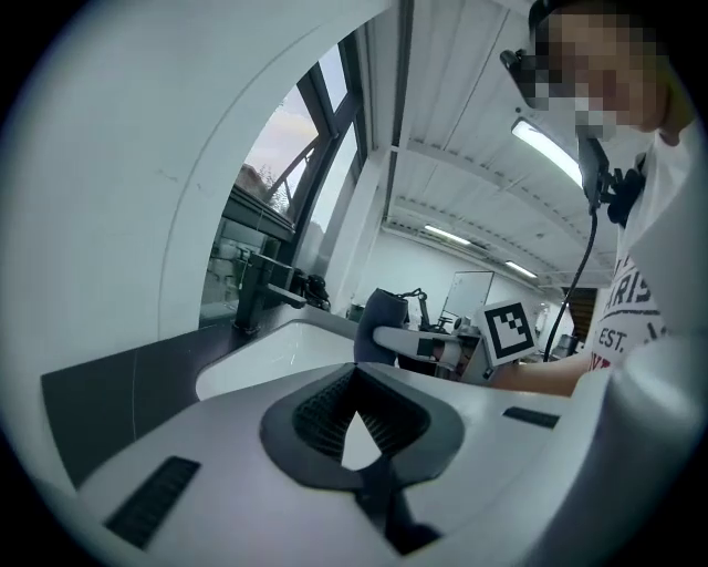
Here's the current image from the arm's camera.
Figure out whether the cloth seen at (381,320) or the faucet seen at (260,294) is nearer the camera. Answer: The cloth
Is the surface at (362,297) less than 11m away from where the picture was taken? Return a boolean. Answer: True
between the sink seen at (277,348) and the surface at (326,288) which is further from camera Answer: The surface at (326,288)
